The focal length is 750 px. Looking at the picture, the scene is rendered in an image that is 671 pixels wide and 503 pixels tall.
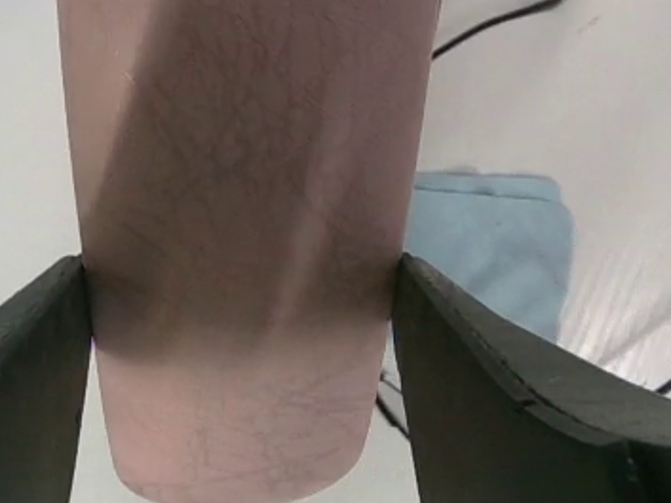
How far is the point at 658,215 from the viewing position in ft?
0.976

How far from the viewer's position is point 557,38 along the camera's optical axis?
0.981 ft

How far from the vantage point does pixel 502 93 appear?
30.2 cm

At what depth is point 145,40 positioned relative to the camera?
0.110m

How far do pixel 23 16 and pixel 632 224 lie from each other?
10.94 inches

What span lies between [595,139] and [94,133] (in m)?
0.229

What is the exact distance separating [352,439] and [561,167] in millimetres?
173

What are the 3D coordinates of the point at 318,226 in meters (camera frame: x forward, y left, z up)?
(0.132, 0.003, 0.004)

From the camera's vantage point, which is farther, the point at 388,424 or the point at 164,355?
the point at 388,424

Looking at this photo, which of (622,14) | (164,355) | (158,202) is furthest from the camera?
(622,14)

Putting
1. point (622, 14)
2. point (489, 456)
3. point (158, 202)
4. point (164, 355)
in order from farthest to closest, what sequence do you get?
point (622, 14) > point (164, 355) > point (158, 202) > point (489, 456)

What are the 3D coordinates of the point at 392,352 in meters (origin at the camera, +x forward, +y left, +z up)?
(0.305, -0.022, -0.040)

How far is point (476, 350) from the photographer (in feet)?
0.326

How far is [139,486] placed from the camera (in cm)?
16.8

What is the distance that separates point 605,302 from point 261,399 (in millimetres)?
190

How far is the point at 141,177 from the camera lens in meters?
0.121

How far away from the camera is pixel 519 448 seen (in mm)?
85

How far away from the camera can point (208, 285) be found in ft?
0.442

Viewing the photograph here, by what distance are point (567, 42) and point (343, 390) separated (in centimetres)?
20.0

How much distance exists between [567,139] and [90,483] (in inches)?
9.87

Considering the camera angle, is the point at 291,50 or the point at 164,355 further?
the point at 164,355

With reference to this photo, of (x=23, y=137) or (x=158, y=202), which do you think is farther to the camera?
(x=23, y=137)

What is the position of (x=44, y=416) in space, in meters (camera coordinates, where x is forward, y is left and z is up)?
(0.108, 0.043, -0.025)
